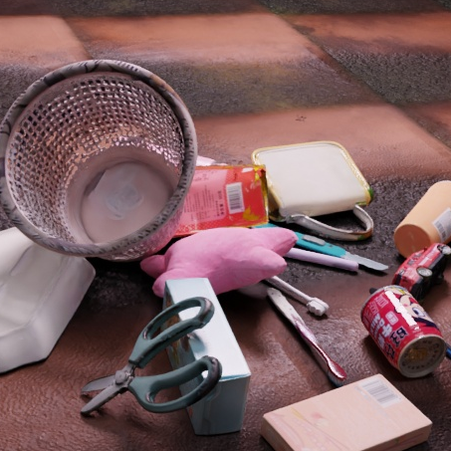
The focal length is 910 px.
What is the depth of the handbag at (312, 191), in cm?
130.0
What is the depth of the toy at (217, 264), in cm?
110.1
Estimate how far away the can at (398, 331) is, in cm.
103.5
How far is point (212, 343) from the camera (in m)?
0.927
